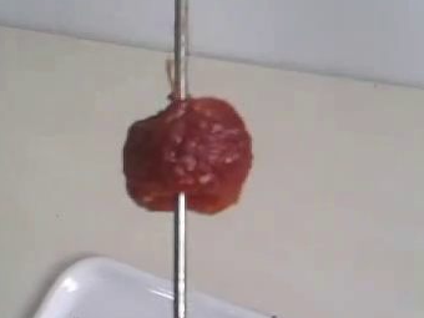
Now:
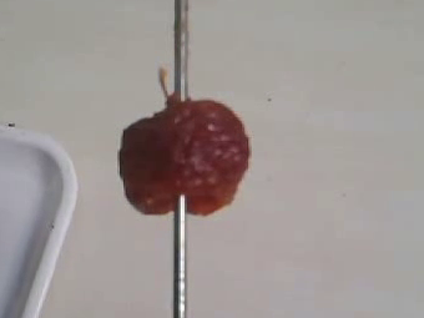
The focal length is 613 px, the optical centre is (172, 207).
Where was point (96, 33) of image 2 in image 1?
[346, 247]
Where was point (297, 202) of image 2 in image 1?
out of view
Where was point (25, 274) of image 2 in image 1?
out of view
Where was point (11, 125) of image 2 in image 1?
[274, 315]
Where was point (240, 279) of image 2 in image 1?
out of view
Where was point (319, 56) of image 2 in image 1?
out of view
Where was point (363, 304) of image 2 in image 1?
out of view
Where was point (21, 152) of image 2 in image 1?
out of view
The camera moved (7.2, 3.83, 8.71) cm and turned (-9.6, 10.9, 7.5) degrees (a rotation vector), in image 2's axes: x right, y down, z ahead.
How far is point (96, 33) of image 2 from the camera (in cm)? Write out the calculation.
Match in image 1: (346, 247)
Lens distortion: small
Corrected for the turn = (346, 247) rotated by (9.6, -10.9, -7.5) degrees = (223, 129)
Parallax in x = 223 - 96 = 127 px
Pixels from centre = 223 - 172 = 51 px
Depth = (focal length · move right - pixels from centre · move ahead) / parallax = (613 · 7.2 - 51 · 8.71) / 127 = (4413.6 - 444.21) / 127 = 3969.39 / 127 = 31.3 cm
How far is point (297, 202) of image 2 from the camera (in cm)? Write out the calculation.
Match in image 1: out of view, so can't triangulate
Depth ≈ 27.0 cm
